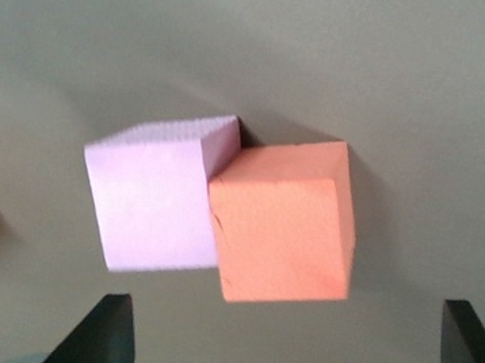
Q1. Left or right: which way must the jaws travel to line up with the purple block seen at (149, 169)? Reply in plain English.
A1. From what I can see, left.

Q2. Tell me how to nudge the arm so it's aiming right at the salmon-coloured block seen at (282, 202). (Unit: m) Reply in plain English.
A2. It needs 0.007 metres to the left and 0.022 metres up.

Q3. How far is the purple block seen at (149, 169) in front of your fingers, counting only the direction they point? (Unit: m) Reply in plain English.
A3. 0.085 metres in the pointing direction.

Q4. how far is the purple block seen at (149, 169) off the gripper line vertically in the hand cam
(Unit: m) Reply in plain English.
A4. Approximately 0.035 metres up.

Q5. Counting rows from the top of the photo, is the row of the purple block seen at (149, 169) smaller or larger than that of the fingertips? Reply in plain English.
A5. The row number is smaller for the purple block seen at (149, 169).

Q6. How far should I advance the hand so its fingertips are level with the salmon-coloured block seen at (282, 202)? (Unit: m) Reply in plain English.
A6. It's 0.077 metres.

